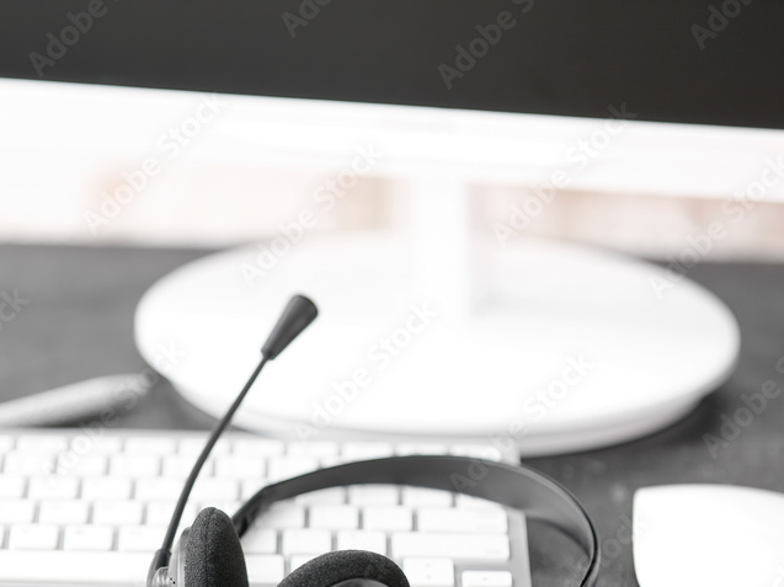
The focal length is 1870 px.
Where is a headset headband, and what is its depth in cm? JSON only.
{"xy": [478, 486], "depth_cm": 66.7}
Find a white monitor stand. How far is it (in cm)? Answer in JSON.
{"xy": [451, 363], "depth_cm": 74.0}
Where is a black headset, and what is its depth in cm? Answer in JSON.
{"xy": [344, 583], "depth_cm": 56.6}
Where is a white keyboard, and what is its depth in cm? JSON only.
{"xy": [70, 515], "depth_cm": 64.4}
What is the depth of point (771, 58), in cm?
68.0
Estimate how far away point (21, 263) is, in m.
0.91
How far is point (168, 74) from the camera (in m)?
0.73
